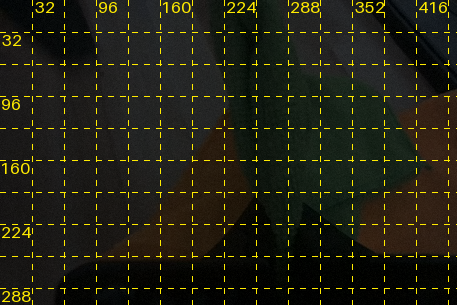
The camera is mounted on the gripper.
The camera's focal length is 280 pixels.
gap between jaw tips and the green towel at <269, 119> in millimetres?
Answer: 41
